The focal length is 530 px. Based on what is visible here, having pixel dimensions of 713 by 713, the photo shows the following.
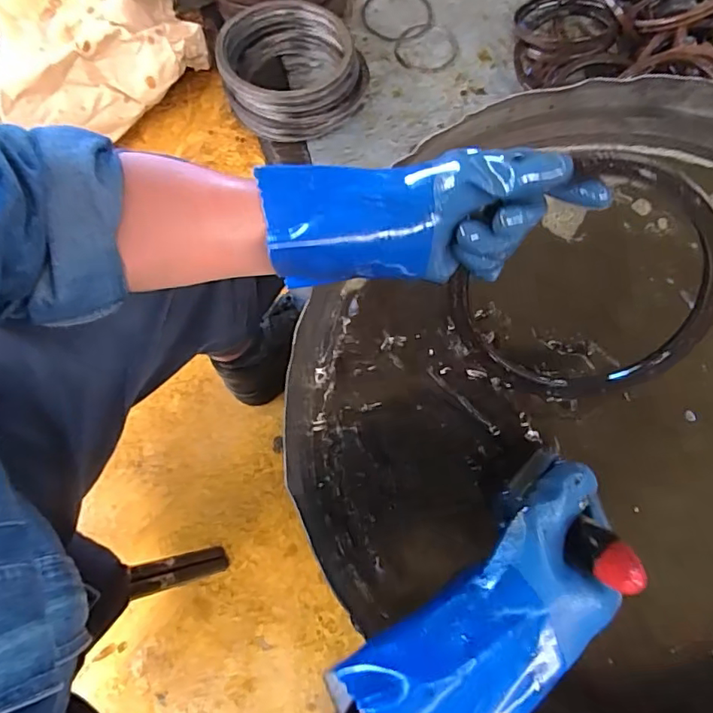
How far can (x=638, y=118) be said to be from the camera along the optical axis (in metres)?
0.490

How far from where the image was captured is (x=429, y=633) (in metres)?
0.279

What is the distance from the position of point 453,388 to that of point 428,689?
0.266 metres

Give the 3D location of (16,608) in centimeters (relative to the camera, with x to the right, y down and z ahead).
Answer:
(-14.4, 10.7, 24.5)

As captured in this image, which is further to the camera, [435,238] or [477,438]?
[477,438]

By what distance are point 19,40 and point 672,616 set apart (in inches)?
42.69

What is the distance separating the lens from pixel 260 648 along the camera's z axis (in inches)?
28.16

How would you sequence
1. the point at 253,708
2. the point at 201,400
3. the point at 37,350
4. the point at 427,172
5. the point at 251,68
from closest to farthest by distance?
the point at 427,172, the point at 37,350, the point at 253,708, the point at 201,400, the point at 251,68

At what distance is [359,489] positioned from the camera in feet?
1.534

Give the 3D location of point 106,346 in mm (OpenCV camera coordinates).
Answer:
(-177, -8, 399)

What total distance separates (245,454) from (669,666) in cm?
56.5

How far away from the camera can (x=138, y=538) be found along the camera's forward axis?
77.4 cm

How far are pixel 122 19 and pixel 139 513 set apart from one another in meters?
0.742

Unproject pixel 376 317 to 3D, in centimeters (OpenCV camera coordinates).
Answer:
(2.2, -3.8, 50.8)

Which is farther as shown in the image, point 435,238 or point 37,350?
point 37,350

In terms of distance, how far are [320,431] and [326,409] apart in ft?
0.066

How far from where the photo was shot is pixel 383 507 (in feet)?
1.520

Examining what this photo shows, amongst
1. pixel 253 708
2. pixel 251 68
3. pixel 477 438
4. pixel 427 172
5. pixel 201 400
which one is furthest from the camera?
pixel 251 68

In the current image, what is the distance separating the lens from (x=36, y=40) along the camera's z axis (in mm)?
812

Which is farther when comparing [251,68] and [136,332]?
[251,68]

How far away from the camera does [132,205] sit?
0.326 m

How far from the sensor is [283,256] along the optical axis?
34.0cm

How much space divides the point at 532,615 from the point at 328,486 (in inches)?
8.67
